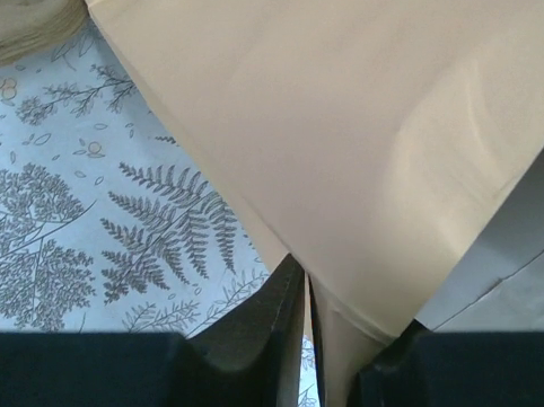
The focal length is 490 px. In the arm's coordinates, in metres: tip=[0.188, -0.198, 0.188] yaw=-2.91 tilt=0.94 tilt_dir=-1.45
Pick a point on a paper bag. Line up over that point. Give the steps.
Paper bag: at (361, 58)
Spot straight below the gripper: (284, 239)
Offset right in the image ≈ 0.003 m
Offset up in the image ≈ 0.047 m
Image right, in the arm's axes = (cos(yaw), sin(yaw)) = (cos(-2.91), sin(-2.91)) = (-0.973, -0.230)
Image up, in the arm's axes = (-sin(yaw), cos(yaw)) = (0.230, -0.973)
Move = offset right × image right + offset up × image up = 0.003 × (-0.973, -0.230) + 0.047 × (0.230, -0.973) = (0.008, -0.046) m
New position = tip + move = (0.188, -0.198) + (0.008, -0.046) = (0.196, -0.244) m
Distance to move = √(0.008² + (-0.046)²) = 0.047 m
Already lined up (within 0.02 m)? 0.047 ≥ 0.02, so no
